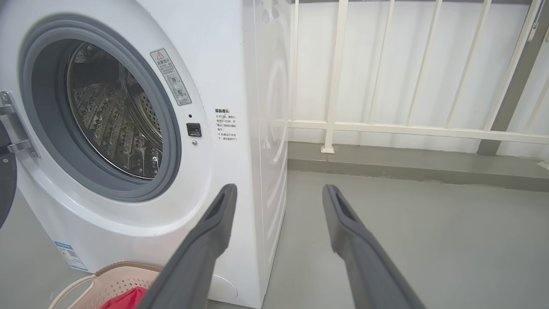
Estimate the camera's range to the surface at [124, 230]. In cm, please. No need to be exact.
approx. 48 centimeters
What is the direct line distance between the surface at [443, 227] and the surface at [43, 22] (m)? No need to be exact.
approx. 1.18 meters
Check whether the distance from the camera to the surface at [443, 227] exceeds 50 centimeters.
yes
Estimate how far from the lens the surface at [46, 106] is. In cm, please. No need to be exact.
approx. 41 centimeters
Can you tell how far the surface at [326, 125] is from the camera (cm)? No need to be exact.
approx. 113 centimeters
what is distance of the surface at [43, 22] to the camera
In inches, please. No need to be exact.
approx. 12 inches
